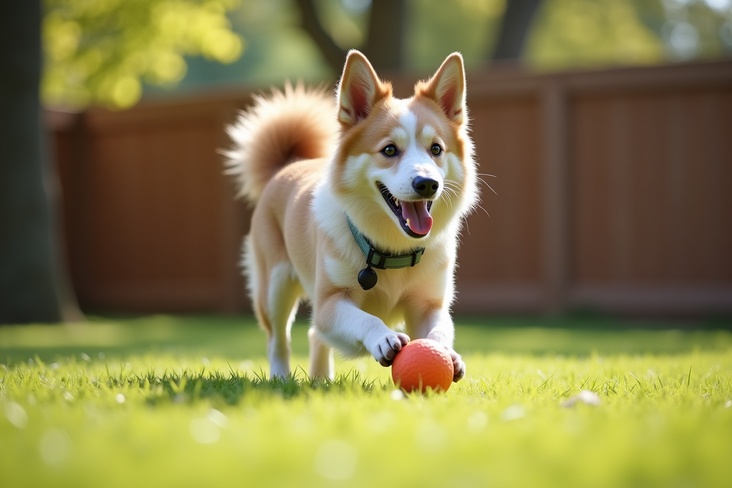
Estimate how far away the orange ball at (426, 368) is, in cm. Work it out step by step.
Endpoints: (391, 367), (453, 367)
Physical size ≈ 24.2 cm
Apparent size = 453 - 391 = 62 px
Focal length ≈ 720 px
Distance = focal length × physical size / apparent size = 720 × 24.2 / 62 = 281.0 cm
